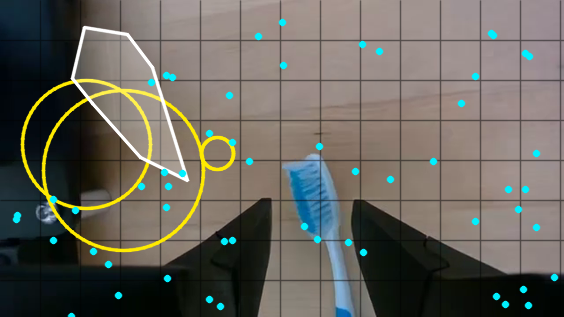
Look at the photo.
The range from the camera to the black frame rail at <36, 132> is 11.6 cm.
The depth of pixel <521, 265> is 11.4 cm.
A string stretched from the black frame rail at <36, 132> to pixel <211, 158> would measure 7.1 cm.
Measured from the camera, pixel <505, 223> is 11.4 cm away.
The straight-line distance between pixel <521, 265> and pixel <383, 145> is 7.3 cm.
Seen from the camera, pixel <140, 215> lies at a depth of 13.8 cm.
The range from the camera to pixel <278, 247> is 12.9 cm.
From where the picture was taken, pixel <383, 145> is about 11.9 cm away.
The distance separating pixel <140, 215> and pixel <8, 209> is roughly 5.0 cm.
